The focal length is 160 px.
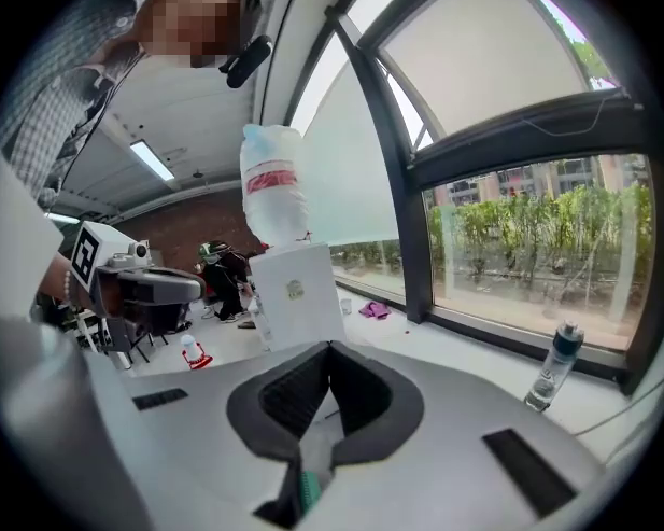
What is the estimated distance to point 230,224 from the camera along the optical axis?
336.7 cm

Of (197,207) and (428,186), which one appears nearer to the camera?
(428,186)

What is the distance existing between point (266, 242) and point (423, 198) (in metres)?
0.684

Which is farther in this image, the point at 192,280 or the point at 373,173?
the point at 373,173

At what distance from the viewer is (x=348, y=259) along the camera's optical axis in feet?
4.547

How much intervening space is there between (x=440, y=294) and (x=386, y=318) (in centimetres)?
29.8

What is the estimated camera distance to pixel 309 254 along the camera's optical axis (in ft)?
1.798

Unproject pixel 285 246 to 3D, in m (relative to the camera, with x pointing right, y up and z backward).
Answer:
(-0.167, 0.070, -0.572)

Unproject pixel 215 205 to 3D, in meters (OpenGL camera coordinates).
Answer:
(-2.710, 1.406, -3.178)

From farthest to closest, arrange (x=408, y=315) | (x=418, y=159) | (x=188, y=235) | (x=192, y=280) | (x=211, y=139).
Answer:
(x=188, y=235)
(x=211, y=139)
(x=408, y=315)
(x=418, y=159)
(x=192, y=280)

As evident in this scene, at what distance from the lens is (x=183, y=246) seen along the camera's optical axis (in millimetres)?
2977

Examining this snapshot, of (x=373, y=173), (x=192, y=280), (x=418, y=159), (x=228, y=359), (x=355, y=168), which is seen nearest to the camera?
(x=192, y=280)

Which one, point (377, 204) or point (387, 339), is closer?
point (387, 339)

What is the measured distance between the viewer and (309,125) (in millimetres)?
1313

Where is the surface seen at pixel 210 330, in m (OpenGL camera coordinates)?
(-1.668, -0.894, -1.839)

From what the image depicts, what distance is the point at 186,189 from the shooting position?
2717 mm

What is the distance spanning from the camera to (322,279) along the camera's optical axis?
577mm

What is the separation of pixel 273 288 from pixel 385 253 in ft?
2.324

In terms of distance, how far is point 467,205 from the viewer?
0.485m

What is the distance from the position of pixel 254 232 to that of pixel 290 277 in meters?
0.245

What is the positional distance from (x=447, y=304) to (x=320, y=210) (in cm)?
133.3

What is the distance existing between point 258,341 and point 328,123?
2.052m

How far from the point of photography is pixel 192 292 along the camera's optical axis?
0.483 feet
